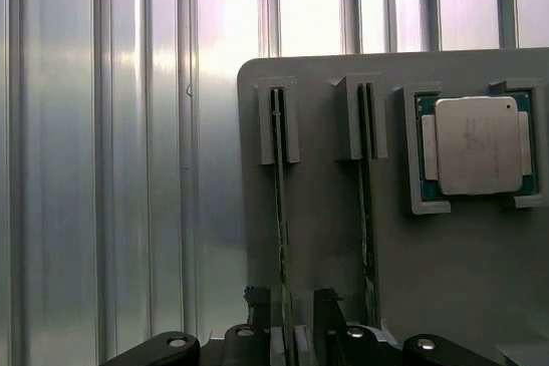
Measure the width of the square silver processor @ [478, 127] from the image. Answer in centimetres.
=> 3.7 cm
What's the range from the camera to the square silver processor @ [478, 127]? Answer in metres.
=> 0.173 m
